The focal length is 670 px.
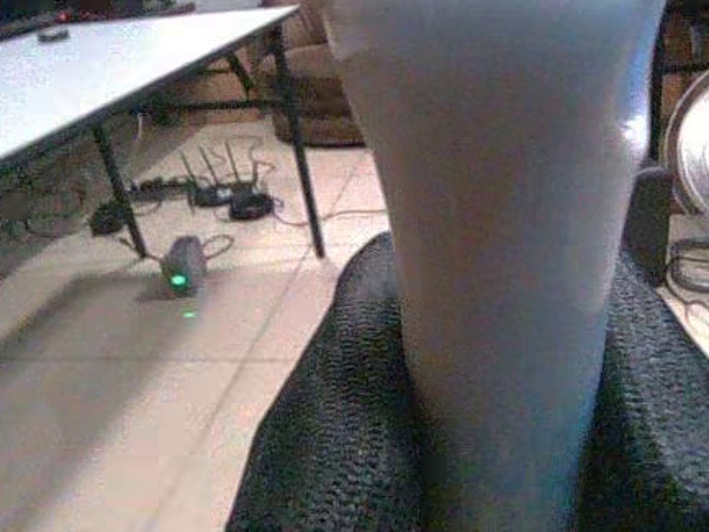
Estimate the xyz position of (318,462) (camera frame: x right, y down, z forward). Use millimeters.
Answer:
(-3, 16, 57)

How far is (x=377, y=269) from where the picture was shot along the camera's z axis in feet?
0.234

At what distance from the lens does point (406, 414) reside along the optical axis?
0.060 m

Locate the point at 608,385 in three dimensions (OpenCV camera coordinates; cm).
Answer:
(2.4, 1.1, 6.2)

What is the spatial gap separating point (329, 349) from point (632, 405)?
2.8 centimetres

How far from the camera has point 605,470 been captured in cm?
6.1

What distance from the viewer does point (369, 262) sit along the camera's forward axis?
7.4 centimetres

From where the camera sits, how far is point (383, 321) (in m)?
0.066

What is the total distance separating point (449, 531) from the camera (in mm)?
70

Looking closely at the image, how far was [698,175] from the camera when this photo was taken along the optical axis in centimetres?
128.7

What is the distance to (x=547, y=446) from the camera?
6.0cm

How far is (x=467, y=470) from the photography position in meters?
0.063

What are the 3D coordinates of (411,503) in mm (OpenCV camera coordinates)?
(5, 20, 57)
